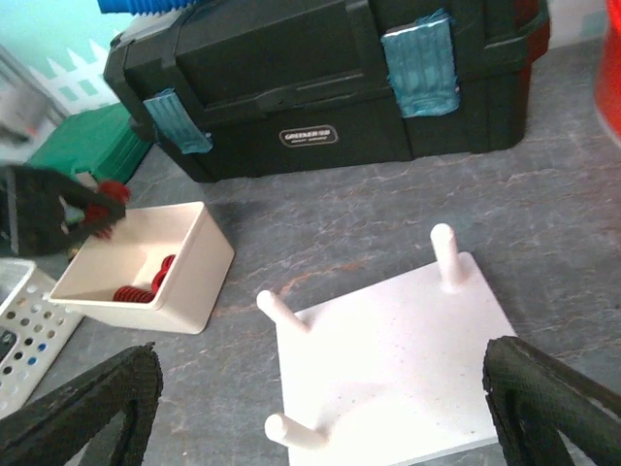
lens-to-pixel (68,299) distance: 13.9 inches
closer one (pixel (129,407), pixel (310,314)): Pixel (129,407)
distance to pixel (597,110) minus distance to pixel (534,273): 2.2 inches
